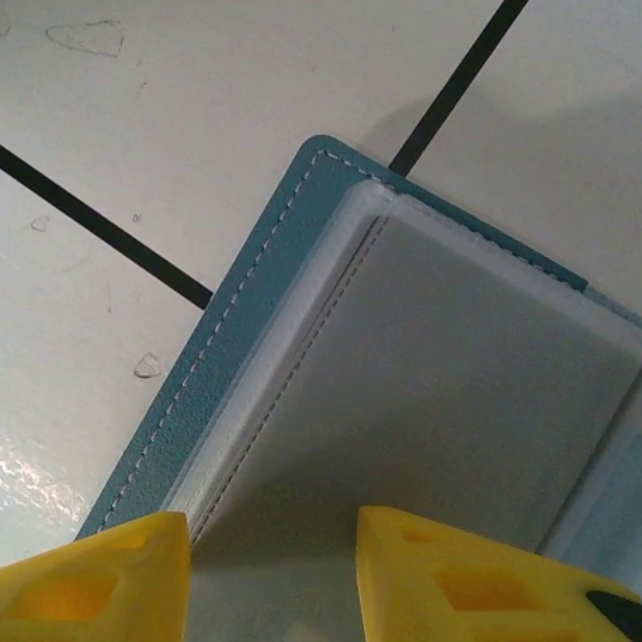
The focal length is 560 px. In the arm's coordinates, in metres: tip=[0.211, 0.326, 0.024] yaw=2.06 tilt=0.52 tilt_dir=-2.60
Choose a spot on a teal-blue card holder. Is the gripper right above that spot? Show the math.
Teal-blue card holder: at (231, 346)
Going straight down, the gripper lands at: (270, 533)
Gap right in the picture ~ -0.006 m
Gap up in the picture ~ 0.033 m
Picture right, in the arm's axes = (cos(yaw), sin(yaw)) = (cos(2.06), sin(2.06)) = (-0.470, 0.883)
Picture up, in the arm's axes = (-sin(yaw), cos(yaw)) = (-0.883, -0.470)
Move = gap right * picture right + gap up * picture up = -0.006 * (-0.470, 0.883) + 0.033 * (-0.883, -0.470) = (-0.026, -0.021) m
New position = tip + move = (0.211, 0.326) + (-0.026, -0.021) = (0.185, 0.305) m
Length of the move = sqrt((-0.026)**2 + (-0.021)**2) = 0.033 m
Lined up (within 0.02 m)? 0.033 >= 0.02, so no
